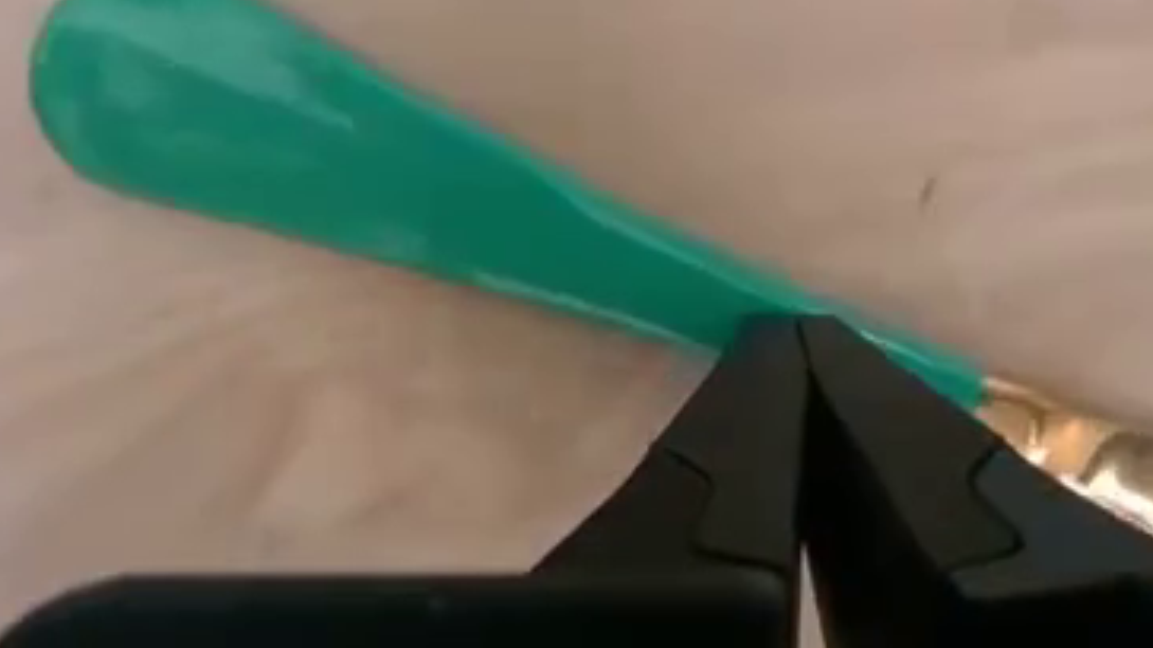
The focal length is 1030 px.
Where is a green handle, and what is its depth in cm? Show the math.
Pixel: (214, 112)
Opposite edges: (46, 23), (691, 345)
Size in the image = √((691 - 46)² + (345 - 23)²) = 721 px
Real size ≈ 7.2 cm
Depth = focal length · real size / size in the image = 1030 · 7.2 / 721 = 10.3 cm
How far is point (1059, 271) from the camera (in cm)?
12.6
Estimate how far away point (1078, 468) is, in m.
0.126
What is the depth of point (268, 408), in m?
0.110
